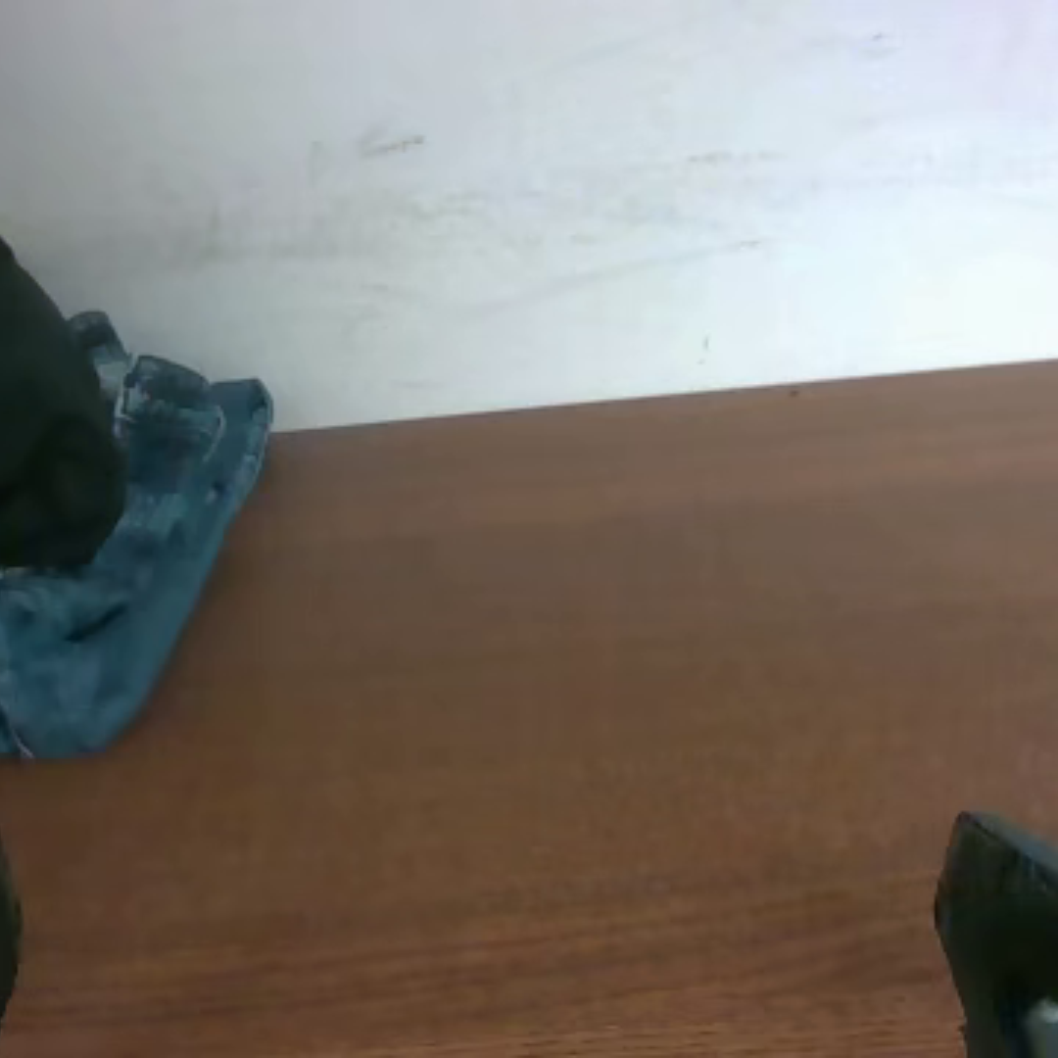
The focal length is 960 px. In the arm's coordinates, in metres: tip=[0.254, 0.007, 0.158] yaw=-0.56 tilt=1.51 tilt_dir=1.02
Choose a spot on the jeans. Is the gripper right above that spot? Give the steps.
Jeans: at (7, 659)
Where the gripper would land: below the image
Error right in the image ≈ -0.183 m
Error up in the image ≈ 0.207 m
Image right, in the arm's axes = (cos(yaw), sin(yaw)) = (cos(-0.56), sin(-0.56)) = (0.847, -0.531)
Image up, in the arm's axes = (-sin(yaw), cos(yaw)) = (0.531, 0.847)
Move = error right · image right + error up · image up = -0.183 · (0.847, -0.531) + 0.207 · (0.531, 0.847) = (-0.045, 0.273) m
Goal = tip + move = (0.254, 0.007) + (-0.045, 0.273) = (0.209, 0.280) m
Length of the move = √((-0.045)² + 0.273²) = 0.277 m
Lined up (within 0.02 m)? 0.277 ≥ 0.02, so no
